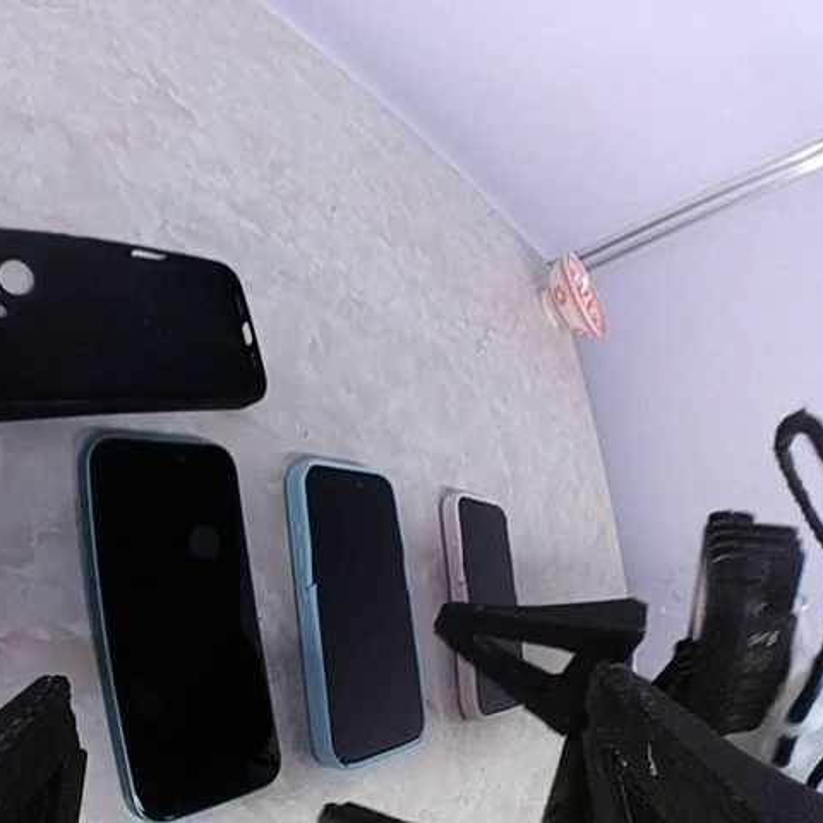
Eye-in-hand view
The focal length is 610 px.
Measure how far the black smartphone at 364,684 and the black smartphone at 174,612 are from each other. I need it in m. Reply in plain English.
I get 0.107 m.

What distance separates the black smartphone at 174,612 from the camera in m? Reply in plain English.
Close to 0.217 m.

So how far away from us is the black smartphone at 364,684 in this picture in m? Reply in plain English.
It's about 0.270 m away.

